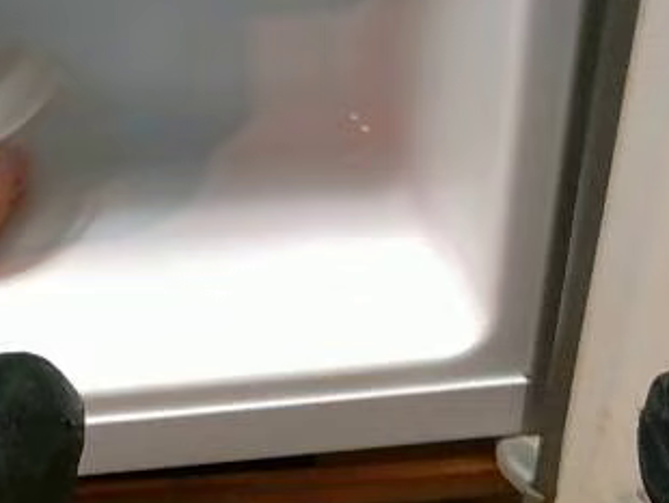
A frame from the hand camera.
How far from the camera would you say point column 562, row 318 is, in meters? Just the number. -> 0.236
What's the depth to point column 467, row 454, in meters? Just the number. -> 0.286
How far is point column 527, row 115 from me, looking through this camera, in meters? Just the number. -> 0.224
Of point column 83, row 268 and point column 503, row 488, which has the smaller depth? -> point column 503, row 488
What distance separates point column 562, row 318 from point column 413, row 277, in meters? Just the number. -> 0.082
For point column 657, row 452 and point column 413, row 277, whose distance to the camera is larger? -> point column 413, row 277
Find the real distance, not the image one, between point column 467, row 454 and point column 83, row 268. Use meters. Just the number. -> 0.157
